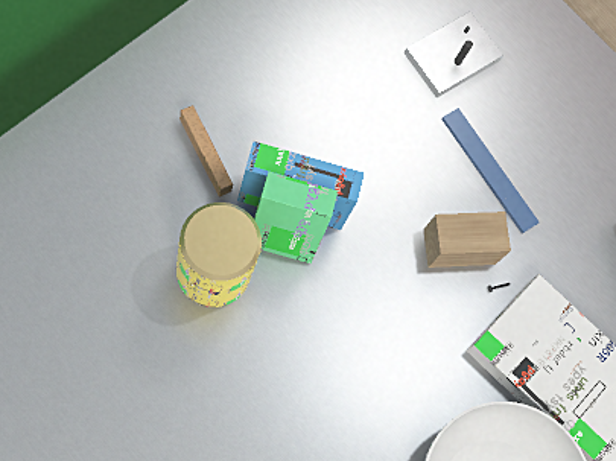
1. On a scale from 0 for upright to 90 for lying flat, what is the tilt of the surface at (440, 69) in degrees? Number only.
90
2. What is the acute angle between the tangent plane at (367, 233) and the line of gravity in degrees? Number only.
90
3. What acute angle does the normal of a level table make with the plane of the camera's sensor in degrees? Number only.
71
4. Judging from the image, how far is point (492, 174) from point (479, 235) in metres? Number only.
0.10
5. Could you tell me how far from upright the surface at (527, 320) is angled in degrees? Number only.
90
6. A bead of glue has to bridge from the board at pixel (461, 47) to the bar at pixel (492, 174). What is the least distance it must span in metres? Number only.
0.02
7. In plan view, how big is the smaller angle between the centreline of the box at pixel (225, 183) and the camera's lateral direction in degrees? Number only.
63
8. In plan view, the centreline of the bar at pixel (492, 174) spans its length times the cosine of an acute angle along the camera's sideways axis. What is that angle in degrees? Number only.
57
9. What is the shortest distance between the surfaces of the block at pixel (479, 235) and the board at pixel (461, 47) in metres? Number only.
0.15
